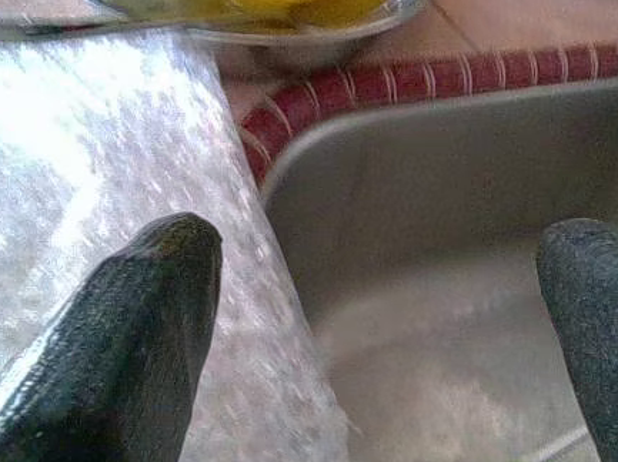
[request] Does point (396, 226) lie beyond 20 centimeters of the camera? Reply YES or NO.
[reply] YES
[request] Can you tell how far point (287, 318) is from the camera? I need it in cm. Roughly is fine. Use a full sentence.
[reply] From the viewpoint of this photo, point (287, 318) is 13 centimeters away.
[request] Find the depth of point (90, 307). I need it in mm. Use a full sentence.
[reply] The distance from the camera to point (90, 307) is 70 millimeters.
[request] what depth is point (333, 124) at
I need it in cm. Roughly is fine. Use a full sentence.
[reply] The z-distance from the camera to point (333, 124) is 24 centimeters.
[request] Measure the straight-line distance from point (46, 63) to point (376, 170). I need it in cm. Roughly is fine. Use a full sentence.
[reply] The straight-line distance between point (46, 63) and point (376, 170) is 14 centimeters.
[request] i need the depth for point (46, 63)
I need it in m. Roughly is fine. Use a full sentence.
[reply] Seen from the camera, point (46, 63) lies at a depth of 0.19 meters.
